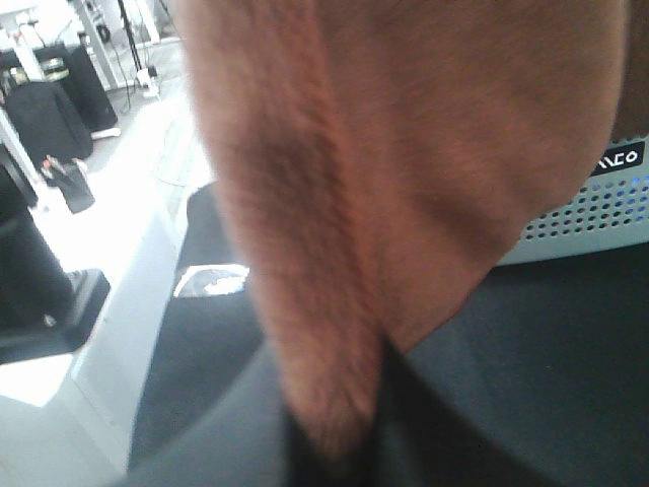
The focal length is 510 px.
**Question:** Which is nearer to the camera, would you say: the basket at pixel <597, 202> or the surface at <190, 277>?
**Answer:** The basket at pixel <597, 202>.

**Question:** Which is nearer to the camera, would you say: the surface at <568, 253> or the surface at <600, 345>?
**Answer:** The surface at <600, 345>.

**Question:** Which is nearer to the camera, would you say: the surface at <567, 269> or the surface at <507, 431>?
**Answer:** The surface at <507, 431>.

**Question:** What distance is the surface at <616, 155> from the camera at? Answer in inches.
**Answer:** 17.3in.

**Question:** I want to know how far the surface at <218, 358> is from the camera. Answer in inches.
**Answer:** 19.2in.

